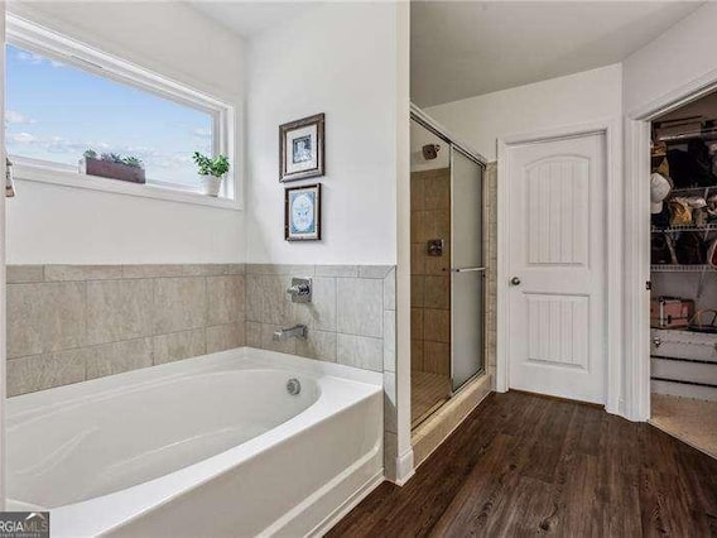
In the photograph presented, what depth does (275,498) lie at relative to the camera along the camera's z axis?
4.19 feet

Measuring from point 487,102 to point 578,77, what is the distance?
0.67 m

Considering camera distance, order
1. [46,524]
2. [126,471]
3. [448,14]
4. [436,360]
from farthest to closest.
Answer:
[436,360], [448,14], [126,471], [46,524]

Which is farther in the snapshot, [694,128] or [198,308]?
[694,128]

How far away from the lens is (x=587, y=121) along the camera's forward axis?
264 centimetres

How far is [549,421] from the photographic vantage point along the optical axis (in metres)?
2.43

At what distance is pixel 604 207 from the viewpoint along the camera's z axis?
8.59 ft

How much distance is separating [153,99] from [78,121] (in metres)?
0.43

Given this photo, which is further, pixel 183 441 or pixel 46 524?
pixel 183 441

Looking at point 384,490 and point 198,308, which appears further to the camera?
point 198,308

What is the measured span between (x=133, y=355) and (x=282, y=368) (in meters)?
0.75

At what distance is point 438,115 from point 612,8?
4.85ft

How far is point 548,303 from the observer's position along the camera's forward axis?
9.40 ft

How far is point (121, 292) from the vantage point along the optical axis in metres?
1.85

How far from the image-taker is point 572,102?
2721mm

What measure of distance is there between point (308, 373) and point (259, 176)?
125 cm

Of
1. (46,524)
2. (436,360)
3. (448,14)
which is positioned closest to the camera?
(46,524)

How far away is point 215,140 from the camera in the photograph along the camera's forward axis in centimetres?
241

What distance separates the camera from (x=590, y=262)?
2.68m

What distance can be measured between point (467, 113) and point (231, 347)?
265 centimetres

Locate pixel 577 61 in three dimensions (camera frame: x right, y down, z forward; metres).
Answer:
(1.55, -1.46, 2.54)

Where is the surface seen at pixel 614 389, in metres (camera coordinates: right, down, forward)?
(1.82, 0.86, 2.55)

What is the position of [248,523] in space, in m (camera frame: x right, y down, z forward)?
(-0.35, 0.80, 1.19)
